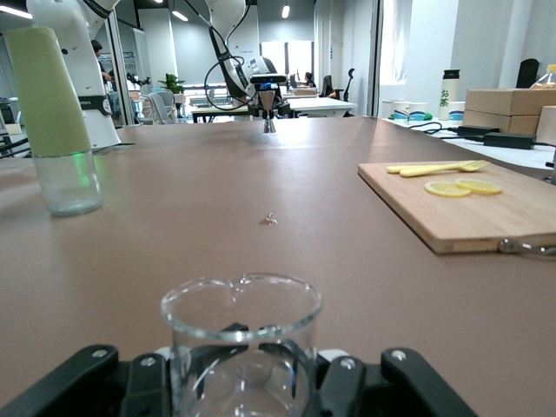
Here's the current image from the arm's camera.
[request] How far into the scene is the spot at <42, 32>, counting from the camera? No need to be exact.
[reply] approximately 41cm
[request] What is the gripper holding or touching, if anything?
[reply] It appears to be holding a clear glass beaker with a spout.
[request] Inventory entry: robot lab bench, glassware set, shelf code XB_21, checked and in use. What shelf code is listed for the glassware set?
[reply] XB_21
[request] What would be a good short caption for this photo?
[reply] Robot gripper with glassware at a brown table
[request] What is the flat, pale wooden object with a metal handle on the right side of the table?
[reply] It is a cutting board.
